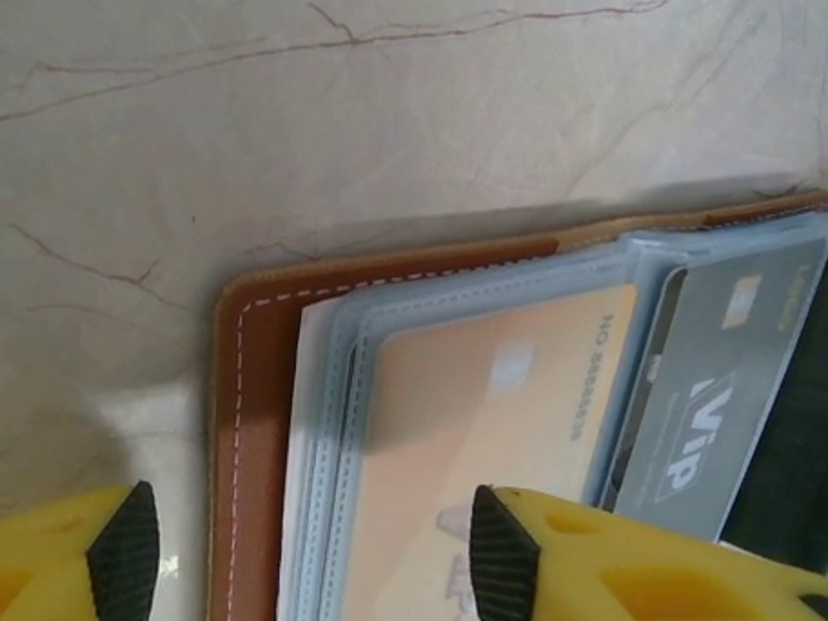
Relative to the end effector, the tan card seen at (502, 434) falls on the right.
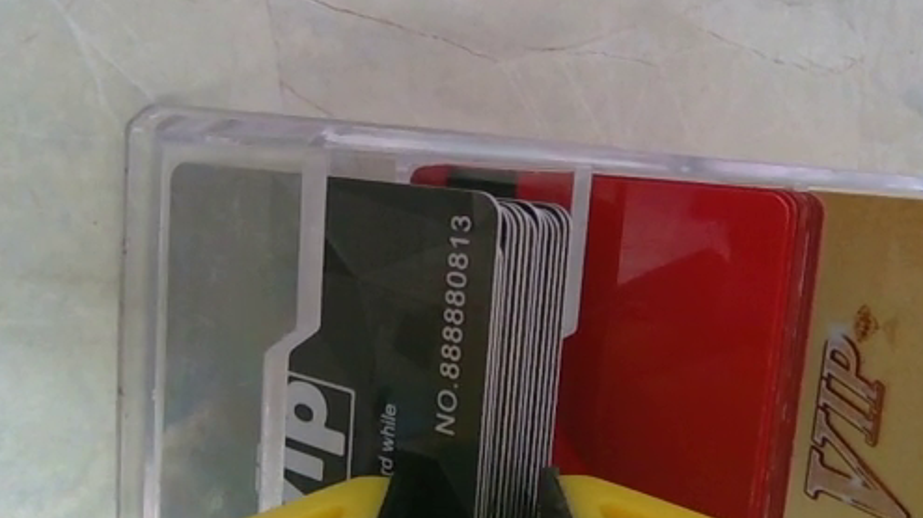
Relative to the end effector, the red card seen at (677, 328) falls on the right.
